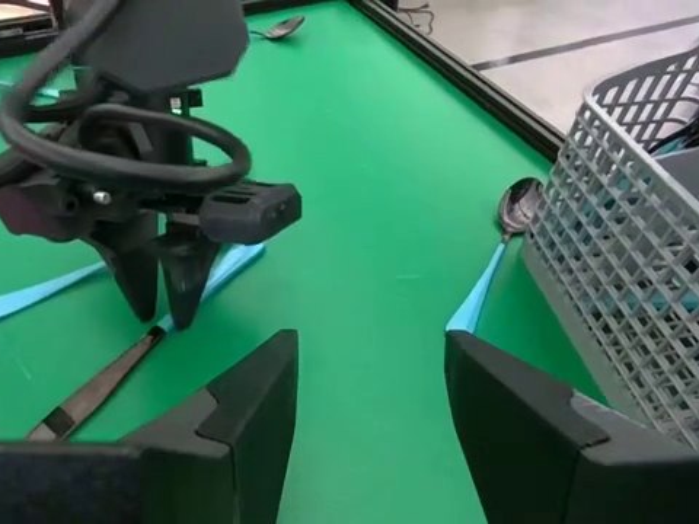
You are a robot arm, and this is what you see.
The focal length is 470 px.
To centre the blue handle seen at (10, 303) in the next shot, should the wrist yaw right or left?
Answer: Left.
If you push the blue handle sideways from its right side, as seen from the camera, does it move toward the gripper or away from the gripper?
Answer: Away from the gripper.
